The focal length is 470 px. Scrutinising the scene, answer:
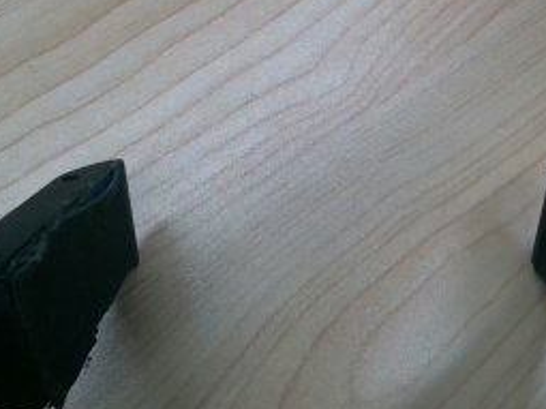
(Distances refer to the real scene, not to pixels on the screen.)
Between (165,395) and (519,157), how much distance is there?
3.66 inches

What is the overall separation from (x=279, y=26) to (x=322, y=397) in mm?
91

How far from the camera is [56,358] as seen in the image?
6.7 centimetres

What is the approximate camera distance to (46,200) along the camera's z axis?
75 millimetres

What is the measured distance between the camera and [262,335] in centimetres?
9.4

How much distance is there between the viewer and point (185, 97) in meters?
0.116

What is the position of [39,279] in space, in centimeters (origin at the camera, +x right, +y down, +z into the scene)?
(-3.1, 1.0, 6.3)

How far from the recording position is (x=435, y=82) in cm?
11.4

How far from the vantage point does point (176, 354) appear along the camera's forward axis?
93mm

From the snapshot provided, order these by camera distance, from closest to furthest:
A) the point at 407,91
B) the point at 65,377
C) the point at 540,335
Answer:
the point at 65,377 → the point at 540,335 → the point at 407,91

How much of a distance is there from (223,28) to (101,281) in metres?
0.076

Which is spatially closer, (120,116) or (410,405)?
(410,405)

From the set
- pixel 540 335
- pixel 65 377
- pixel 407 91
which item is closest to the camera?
pixel 65 377

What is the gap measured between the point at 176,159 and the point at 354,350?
5.8cm

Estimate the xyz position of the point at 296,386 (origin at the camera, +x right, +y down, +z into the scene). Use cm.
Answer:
(0.5, 3.5, 9.0)

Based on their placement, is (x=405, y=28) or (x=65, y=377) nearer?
(x=65, y=377)

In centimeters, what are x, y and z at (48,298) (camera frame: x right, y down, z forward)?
(-3.1, 1.3, 6.6)

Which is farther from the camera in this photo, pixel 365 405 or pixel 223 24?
pixel 223 24

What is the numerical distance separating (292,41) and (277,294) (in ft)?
0.217

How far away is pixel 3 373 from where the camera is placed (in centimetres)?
6.4

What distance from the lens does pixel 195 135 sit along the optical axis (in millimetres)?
111

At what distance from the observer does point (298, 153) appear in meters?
0.108

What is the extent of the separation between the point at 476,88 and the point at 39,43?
113mm
